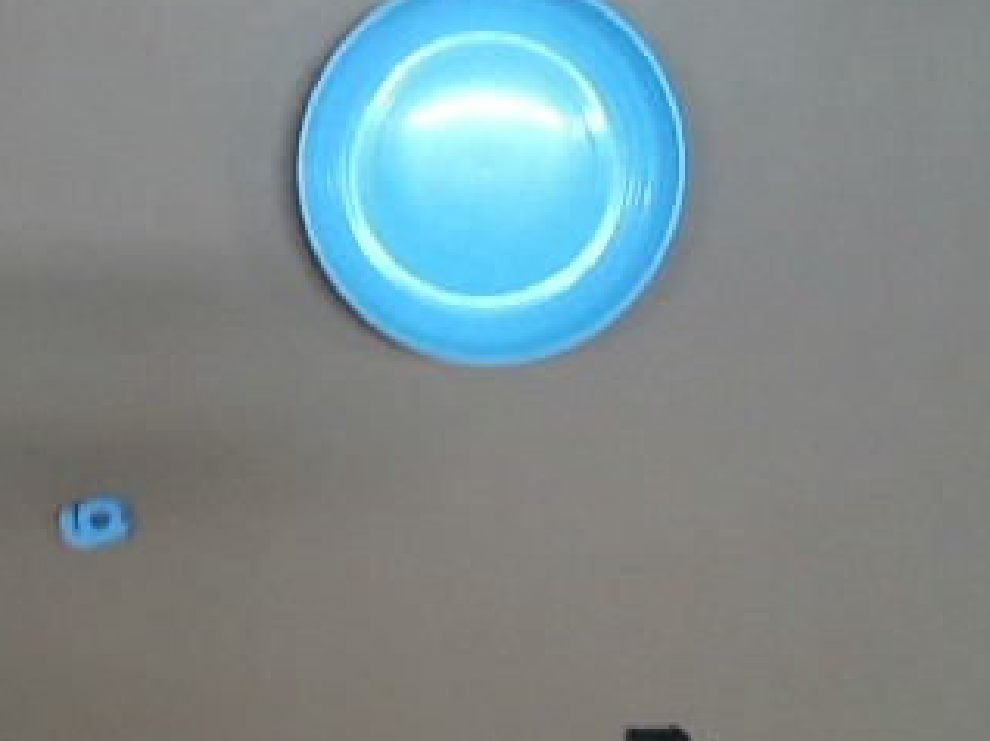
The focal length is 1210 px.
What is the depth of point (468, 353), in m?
0.621
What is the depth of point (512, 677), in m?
0.670
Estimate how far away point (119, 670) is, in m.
0.655
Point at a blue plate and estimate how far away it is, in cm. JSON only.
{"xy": [493, 135], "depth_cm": 62.0}
